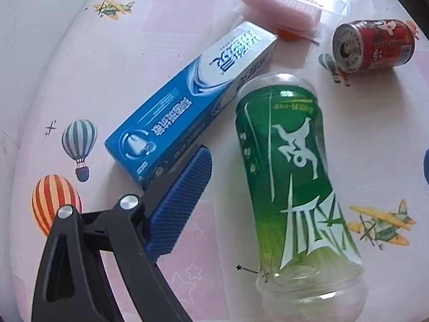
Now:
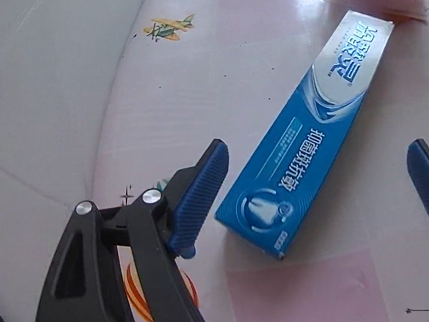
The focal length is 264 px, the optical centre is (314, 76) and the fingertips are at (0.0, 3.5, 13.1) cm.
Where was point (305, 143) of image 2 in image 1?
[177, 105]
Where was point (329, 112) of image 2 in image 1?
[200, 89]
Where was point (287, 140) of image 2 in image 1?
[166, 101]
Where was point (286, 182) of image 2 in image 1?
[156, 128]
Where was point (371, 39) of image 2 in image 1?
[253, 45]
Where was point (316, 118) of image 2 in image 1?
[190, 91]
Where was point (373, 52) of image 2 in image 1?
[249, 55]
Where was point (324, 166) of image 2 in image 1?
[185, 124]
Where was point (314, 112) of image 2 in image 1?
[190, 86]
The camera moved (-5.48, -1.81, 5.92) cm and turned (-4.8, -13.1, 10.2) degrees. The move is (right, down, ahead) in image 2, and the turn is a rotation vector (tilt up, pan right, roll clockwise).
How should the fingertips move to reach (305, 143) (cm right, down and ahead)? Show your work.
In image 1: (177, 105)
Lens distortion: too large to triangulate
Depth by eye ≈ 15.7 cm
Right of the camera = (x - centre x) * depth / focal length = (305 - 314) * 15.7 / 264 = -0.5 cm
Down from the camera = (y - centre y) * depth / focal length = (143 - 76) * 15.7 / 264 = 4.0 cm
From the fingertips = (right, down, depth) - fingertips = (-0.5, 4.0, 15.7) - (0.0, 3.5, 13.1) = (-0.5, 0.5, 2.6) cm
Between the fingers? no
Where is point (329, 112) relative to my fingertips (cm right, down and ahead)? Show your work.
In image 1: (200, 89)
Lens distortion: too large to triangulate
Depth by eye ≈ 17.1 cm
Right of the camera = (x - centre x) * depth / focal length = (329 - 314) * 17.1 / 264 = 1.0 cm
Down from the camera = (y - centre y) * depth / focal length = (112 - 76) * 17.1 / 264 = 2.3 cm
From the fingertips = (right, down, depth) - fingertips = (1.0, 2.3, 17.1) - (0.0, 3.5, 13.1) = (1.0, -1.2, 4.0) cm
Between the fingers? no
